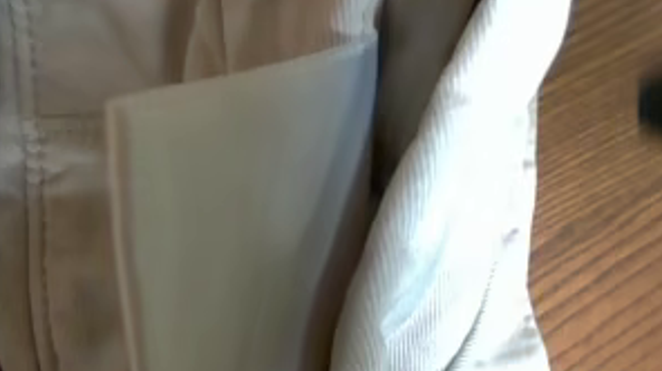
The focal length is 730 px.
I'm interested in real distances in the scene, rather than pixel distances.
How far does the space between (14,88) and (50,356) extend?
0.069m

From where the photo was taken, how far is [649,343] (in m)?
0.287

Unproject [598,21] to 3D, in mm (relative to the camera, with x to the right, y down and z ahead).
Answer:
(88, -54, 235)

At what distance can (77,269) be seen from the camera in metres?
0.187

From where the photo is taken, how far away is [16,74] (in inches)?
6.77

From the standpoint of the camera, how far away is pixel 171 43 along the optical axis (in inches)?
7.11

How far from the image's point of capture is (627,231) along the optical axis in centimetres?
26.5

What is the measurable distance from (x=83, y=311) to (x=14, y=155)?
0.143 feet

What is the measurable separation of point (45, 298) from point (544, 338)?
17.2 cm

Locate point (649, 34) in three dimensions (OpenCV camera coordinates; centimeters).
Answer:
(11.0, -5.2, 24.4)

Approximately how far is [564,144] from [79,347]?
16.4 cm

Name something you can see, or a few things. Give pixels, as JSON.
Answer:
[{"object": "white tag", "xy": [244, 276]}]

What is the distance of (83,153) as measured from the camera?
0.590 ft

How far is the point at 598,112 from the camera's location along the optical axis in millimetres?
245

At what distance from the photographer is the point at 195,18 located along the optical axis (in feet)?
0.592
